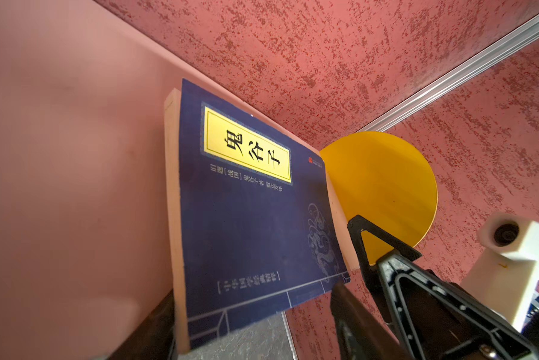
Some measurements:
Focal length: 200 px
Operator: Tell me the gap between the fingertips and the yellow label. Use a full sentence.
Robot: Measured from the fingertips, the yellow label is 3.5 inches away.
Operator: how much further forward from the gripper tips to the navy book
Use a full sentence.
Robot: The along-axis distance from the fingertips to the navy book works out to 1.2 inches.
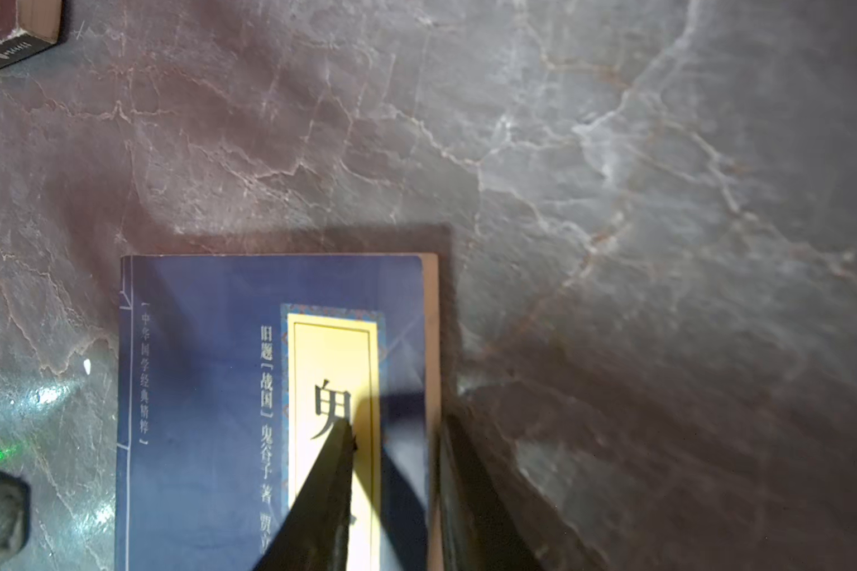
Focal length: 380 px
Operator: Tell me the gap between the fingertips and the yellow label at (331, 344). Use a full sentence.
Robot: Measured from the fingertips, the yellow label at (331, 344) is 1.1 inches away.
Operator: how much further forward from the gripper tips to the navy book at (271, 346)
Use a full sentence.
Robot: The along-axis distance from the fingertips to the navy book works out to 0.8 inches.
